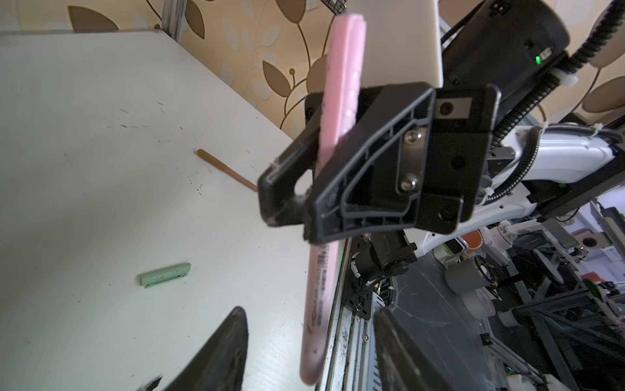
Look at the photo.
If someone said the pink pen seen at 346,44 is to the right of the tan-brown pen seen at 202,153 in this photo, would they be wrong?
no
In a depth image where larger numbers mean farther from the camera, which would have the smaller value, the pink pen seen at 346,44 or the tan-brown pen seen at 202,153?
the pink pen
Project the centers of the tan-brown pen seen at 202,153 and the pink pen seen at 346,44 onto the image's horizontal axis. Which end of the resulting interval, left or right, comes from the tan-brown pen seen at 202,153?
left
